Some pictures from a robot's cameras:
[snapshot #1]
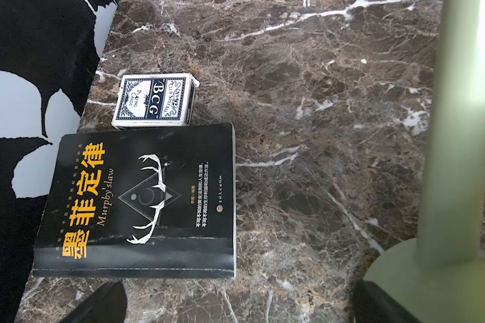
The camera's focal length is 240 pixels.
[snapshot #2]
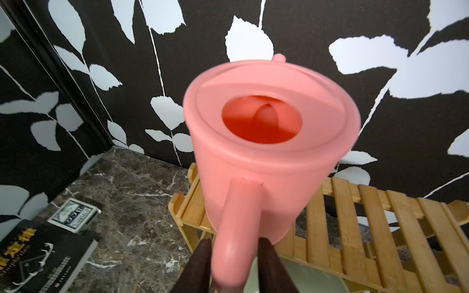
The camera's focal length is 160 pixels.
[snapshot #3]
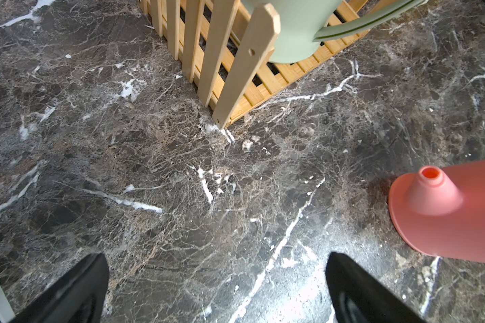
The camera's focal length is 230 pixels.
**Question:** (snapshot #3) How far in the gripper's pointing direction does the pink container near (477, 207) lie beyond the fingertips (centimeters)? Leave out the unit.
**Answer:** 9.2

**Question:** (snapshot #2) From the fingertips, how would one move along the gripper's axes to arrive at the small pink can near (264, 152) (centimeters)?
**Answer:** right by 1.3, then up by 5.7, then back by 0.3

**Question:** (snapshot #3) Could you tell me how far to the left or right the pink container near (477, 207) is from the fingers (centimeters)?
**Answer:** right by 23.5

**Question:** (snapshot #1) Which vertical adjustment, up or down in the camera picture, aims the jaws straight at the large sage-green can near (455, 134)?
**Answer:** up

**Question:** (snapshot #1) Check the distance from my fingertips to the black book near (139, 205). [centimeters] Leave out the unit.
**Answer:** 18.6

